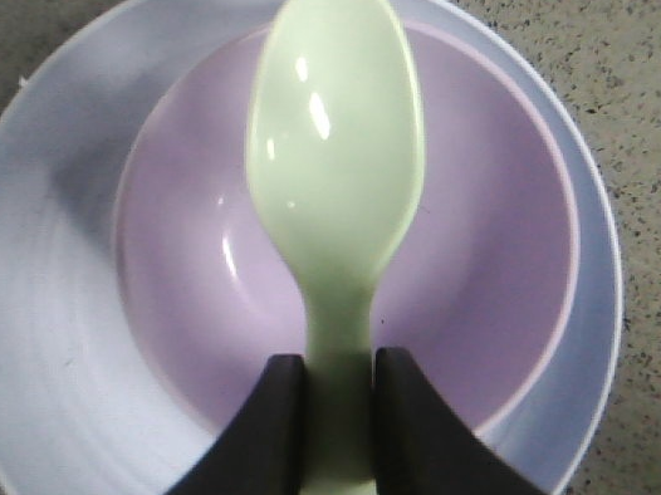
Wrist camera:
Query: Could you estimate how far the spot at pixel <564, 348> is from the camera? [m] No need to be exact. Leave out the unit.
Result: 0.23
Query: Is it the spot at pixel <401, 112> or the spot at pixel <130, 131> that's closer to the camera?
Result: spot at pixel <401, 112>
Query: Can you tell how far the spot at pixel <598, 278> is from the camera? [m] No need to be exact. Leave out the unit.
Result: 0.23
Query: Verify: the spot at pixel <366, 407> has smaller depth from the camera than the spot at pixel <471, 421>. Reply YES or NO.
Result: YES
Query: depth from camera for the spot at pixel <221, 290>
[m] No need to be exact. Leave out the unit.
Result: 0.22
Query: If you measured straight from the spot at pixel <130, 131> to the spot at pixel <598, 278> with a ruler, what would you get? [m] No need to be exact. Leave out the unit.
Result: 0.18
